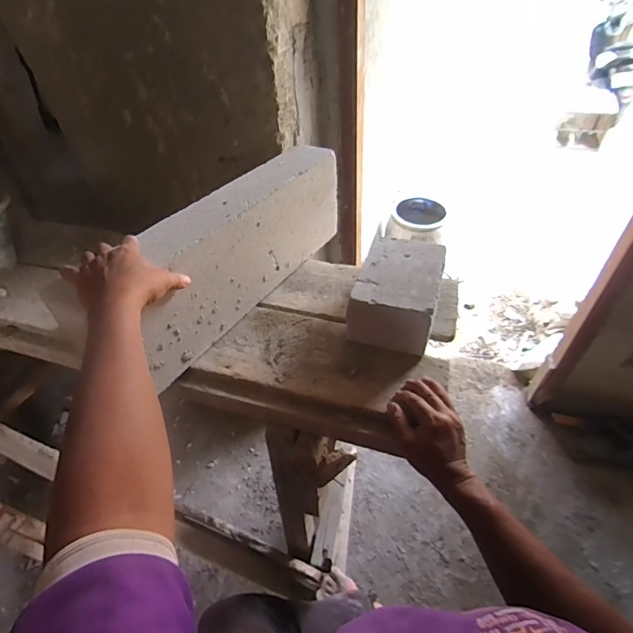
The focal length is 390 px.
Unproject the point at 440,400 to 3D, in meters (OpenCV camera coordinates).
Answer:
(0.174, 0.117, 0.543)

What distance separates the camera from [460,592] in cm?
117.6

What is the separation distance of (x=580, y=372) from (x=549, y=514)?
1.609 ft

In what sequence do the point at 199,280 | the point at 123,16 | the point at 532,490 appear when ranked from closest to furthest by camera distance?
the point at 199,280 < the point at 123,16 < the point at 532,490

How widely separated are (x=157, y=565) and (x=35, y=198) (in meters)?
1.713

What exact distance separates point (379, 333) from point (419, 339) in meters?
0.063

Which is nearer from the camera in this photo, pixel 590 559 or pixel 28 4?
pixel 28 4

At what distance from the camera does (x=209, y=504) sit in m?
1.479

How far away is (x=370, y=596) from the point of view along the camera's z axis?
0.960m

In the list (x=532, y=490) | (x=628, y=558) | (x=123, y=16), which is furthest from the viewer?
(x=532, y=490)

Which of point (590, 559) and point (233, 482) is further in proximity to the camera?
point (233, 482)

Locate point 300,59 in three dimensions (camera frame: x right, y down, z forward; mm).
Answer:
(-37, -610, 918)

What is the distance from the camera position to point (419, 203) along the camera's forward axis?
218.5cm

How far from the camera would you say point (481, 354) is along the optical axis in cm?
188.4

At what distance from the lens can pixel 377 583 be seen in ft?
4.126

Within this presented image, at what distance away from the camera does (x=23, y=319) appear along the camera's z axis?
0.747 meters

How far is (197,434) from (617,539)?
1.528 meters

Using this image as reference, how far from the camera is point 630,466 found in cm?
128.7

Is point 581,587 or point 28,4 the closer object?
point 581,587

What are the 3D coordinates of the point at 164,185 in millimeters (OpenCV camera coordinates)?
(-438, -377, 1115)

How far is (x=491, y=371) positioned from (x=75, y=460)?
175.6 centimetres

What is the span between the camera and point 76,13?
823 mm

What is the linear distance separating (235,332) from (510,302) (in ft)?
6.071
